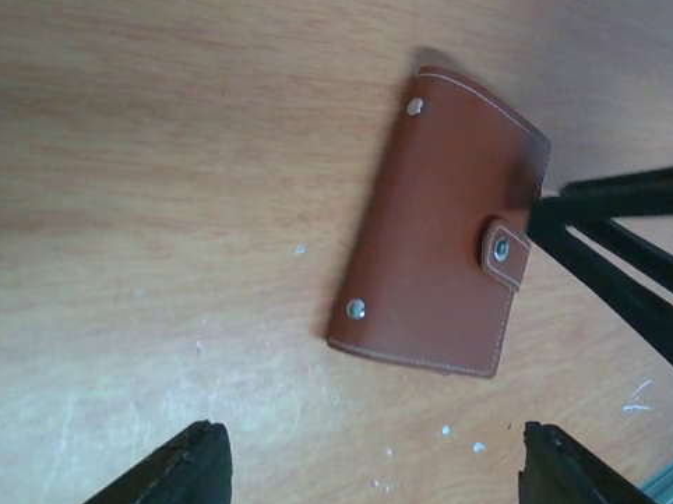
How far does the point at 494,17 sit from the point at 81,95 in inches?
6.28

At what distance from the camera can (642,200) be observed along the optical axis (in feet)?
0.556

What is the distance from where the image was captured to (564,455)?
77 millimetres

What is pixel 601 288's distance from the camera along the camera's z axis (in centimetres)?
18.6

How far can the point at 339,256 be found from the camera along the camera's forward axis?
0.626 ft

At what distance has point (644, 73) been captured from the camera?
0.294m

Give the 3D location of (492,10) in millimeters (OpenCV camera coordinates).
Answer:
(62, -97, 215)

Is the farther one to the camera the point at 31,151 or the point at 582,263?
the point at 582,263

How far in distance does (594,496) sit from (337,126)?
14.0cm

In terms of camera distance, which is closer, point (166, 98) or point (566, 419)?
point (166, 98)

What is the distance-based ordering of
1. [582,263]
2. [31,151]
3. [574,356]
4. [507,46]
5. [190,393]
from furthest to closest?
[574,356], [507,46], [582,263], [190,393], [31,151]

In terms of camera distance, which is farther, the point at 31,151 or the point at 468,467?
the point at 468,467

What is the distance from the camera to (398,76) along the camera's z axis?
19.3 cm

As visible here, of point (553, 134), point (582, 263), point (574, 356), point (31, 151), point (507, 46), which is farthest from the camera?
point (574, 356)

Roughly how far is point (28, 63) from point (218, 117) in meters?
0.047

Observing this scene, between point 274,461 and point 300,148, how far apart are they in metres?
0.107

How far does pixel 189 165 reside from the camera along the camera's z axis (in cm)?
15.5

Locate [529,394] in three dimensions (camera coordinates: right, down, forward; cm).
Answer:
(10.1, 7.4, 27.8)

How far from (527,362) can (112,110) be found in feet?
0.727

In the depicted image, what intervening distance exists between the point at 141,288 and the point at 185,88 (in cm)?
5.6

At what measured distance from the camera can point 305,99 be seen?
17.3 centimetres

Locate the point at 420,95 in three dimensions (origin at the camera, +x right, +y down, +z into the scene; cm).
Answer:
(3.0, -5.5, 19.0)

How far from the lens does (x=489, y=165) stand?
20.6cm
